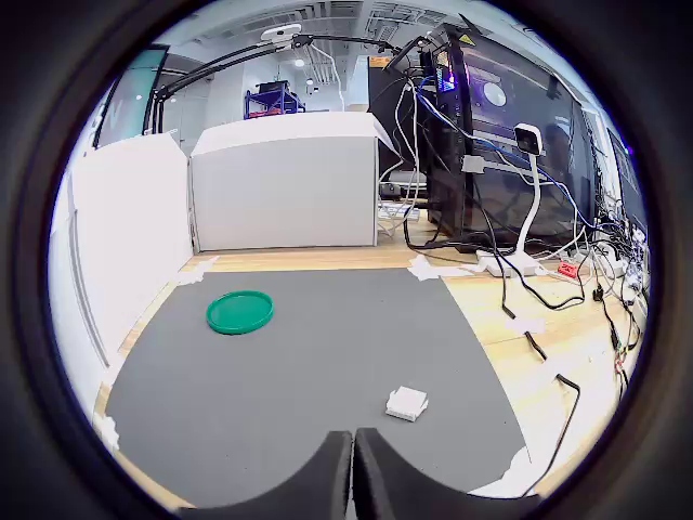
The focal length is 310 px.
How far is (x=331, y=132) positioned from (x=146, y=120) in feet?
9.322

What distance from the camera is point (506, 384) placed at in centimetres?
21.4

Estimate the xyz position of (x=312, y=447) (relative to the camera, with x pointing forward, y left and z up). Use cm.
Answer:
(17.4, 2.6, -12.4)

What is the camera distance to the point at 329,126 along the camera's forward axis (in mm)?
462

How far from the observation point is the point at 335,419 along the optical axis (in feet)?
0.659

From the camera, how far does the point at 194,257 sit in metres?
0.508

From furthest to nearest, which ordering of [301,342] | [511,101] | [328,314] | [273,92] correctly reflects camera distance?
1. [273,92]
2. [511,101]
3. [328,314]
4. [301,342]

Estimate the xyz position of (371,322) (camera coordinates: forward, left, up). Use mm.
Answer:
(320, -23, -56)

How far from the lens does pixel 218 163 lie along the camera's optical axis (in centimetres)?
45.4

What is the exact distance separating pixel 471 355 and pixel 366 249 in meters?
0.295

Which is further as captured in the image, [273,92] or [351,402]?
[273,92]

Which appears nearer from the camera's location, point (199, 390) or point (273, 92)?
point (199, 390)

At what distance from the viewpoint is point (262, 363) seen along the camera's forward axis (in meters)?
0.259

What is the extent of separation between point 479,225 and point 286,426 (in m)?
0.440

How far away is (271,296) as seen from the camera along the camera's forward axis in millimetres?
375

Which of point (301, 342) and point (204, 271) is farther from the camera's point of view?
point (204, 271)

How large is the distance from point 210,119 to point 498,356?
5509mm

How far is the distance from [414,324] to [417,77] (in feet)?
1.632

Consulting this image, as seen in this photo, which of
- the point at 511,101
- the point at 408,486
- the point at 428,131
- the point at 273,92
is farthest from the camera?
the point at 273,92

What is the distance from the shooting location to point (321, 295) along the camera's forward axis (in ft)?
1.232

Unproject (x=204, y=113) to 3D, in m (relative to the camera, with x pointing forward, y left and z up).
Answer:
(4.143, 2.685, 2.873)

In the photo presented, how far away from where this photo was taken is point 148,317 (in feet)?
1.025

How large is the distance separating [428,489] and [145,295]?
0.430 metres
